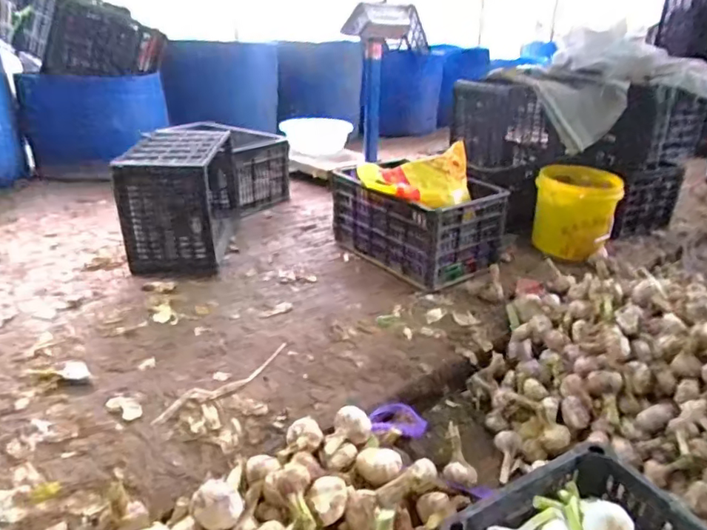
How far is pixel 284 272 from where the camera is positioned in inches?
59.87

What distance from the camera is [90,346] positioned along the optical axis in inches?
46.19

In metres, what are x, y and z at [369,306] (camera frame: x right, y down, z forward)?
(0.041, 0.104, 1.350)

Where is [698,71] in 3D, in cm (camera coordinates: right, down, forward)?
(109.7, -61.6, 166.7)

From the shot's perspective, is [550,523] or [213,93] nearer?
[550,523]

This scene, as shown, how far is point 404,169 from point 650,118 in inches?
36.35

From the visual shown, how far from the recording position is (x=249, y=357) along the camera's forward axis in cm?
115.1

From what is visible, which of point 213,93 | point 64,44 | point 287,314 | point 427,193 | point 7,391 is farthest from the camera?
point 213,93

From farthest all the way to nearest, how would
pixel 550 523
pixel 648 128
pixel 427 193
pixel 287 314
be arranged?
pixel 648 128, pixel 427 193, pixel 287 314, pixel 550 523

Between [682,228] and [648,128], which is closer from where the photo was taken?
[648,128]

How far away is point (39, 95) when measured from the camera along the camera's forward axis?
222.4 centimetres

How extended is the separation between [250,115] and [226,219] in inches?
40.64

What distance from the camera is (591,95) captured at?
166.7cm

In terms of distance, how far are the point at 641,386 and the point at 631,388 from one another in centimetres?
2.1

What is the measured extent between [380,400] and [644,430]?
0.502 metres

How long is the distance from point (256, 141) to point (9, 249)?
0.910 meters

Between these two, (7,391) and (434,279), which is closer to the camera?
(7,391)

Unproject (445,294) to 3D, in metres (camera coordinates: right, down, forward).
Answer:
(0.237, 0.075, 1.390)

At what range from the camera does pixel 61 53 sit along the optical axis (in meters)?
2.173

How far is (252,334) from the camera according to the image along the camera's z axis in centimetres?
123.2

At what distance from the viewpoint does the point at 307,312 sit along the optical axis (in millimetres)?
1319

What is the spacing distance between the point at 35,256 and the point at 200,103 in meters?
1.241

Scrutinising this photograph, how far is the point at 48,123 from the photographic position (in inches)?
89.05
